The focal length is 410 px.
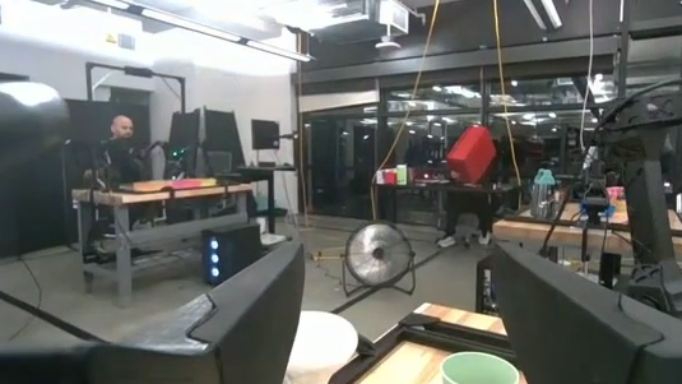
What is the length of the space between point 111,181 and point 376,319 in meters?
2.395

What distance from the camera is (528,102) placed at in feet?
13.628

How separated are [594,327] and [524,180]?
4.512 meters

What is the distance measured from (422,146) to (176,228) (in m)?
2.806

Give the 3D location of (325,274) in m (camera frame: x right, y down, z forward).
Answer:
(-0.135, 0.763, 3.840)

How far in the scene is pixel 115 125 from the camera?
3.902 meters

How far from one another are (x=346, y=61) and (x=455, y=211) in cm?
245.3

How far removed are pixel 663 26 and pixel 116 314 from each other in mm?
4951

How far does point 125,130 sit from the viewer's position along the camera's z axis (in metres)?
3.819

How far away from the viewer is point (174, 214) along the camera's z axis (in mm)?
3551

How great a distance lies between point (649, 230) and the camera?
531 mm

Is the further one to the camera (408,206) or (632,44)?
(408,206)

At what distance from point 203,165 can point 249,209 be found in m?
0.596

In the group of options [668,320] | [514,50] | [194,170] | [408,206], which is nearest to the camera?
[668,320]

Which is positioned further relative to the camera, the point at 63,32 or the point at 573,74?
the point at 63,32

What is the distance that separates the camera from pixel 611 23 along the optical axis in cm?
364.2

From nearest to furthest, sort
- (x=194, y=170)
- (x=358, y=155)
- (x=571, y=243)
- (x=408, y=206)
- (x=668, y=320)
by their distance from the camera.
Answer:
(x=668, y=320)
(x=571, y=243)
(x=194, y=170)
(x=408, y=206)
(x=358, y=155)

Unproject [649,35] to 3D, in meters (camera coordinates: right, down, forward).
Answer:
(2.698, -1.373, 3.390)

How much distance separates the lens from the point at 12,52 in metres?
4.034

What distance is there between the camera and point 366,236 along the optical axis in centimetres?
337.4

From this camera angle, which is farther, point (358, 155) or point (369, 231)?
point (358, 155)

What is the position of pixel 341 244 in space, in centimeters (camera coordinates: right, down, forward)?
(0.8, 59.2, 472.1)

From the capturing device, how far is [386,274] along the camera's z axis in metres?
3.292
